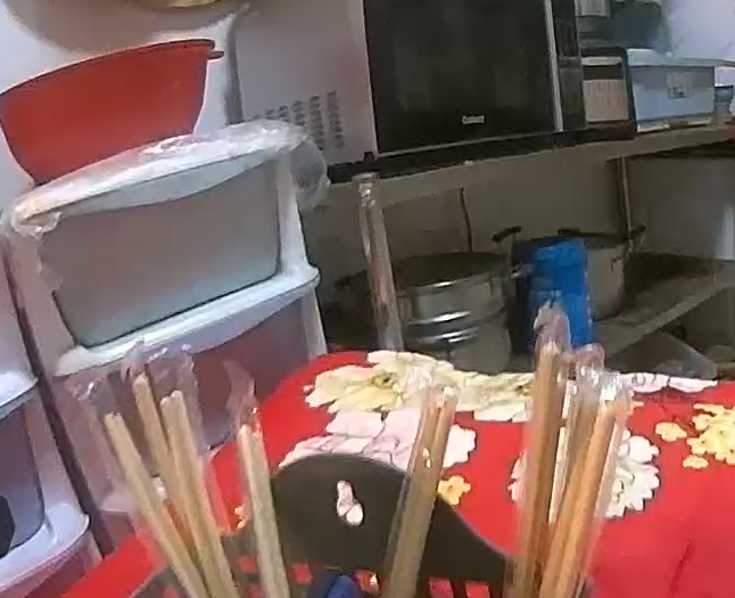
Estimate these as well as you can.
### Please give distance of point x=603, y=166 from the microwave near x=457, y=59.
1. 39.3 in 2. 68.4 in
1.

### what is distance of the microwave near x=457, y=59 to the camera
1. 37.4 in 2. 144.8 in 3. 284.6 in 4. 73.6 in
1.

### Distance of point x=120, y=324 from camera < 13 in?
1. Yes 2. No
2.

### Let me check the distance from point x=574, y=272 to point x=559, y=263.
1. 0.8 in 2. 1.3 in
2.

